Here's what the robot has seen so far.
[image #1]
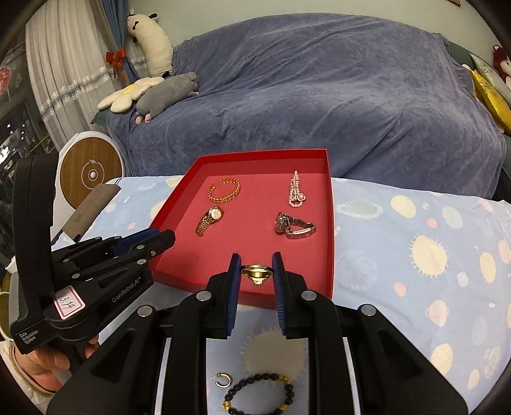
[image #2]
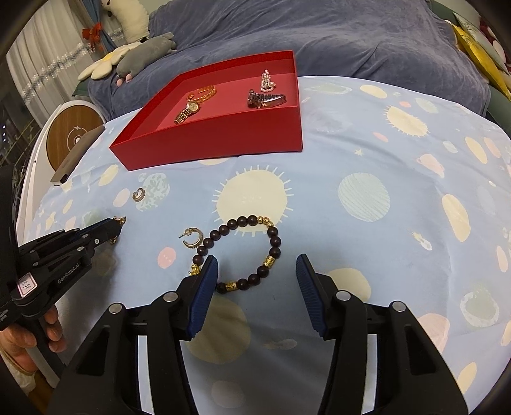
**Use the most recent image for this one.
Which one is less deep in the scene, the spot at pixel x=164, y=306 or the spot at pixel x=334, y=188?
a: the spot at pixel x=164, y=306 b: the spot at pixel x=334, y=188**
a

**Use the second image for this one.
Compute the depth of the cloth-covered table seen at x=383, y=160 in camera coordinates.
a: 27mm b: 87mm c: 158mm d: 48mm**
c

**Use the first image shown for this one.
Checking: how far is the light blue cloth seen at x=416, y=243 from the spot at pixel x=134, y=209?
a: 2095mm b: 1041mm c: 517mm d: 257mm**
c

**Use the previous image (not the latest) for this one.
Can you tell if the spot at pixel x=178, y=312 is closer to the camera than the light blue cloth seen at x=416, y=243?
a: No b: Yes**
b

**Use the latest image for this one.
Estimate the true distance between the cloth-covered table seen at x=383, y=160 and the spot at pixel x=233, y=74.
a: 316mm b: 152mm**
a

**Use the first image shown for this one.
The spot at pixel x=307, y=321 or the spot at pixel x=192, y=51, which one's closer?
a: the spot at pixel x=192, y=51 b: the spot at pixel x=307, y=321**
b

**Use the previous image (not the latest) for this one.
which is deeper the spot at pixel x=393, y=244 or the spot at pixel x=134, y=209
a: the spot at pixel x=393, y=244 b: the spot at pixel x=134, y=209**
b

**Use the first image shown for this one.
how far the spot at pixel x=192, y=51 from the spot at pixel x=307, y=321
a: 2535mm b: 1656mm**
b

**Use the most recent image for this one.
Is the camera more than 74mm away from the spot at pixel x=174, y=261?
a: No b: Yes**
b

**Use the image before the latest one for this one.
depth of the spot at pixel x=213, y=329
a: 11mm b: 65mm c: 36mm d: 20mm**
b

